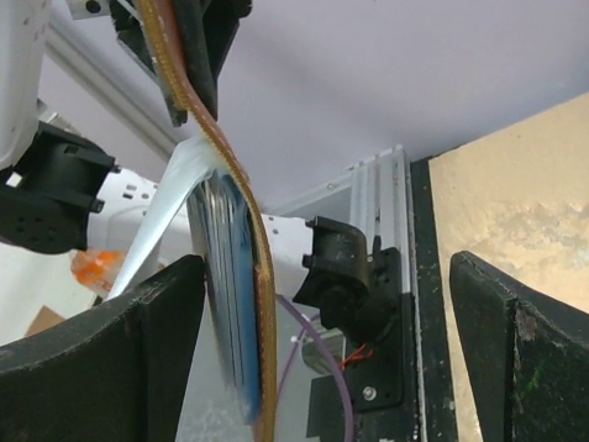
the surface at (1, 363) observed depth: 70 mm.
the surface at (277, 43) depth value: 635 mm.
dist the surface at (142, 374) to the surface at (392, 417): 425 mm.
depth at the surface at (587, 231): 464 mm.
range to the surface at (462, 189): 609 mm.
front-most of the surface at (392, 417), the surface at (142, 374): The surface at (142, 374).
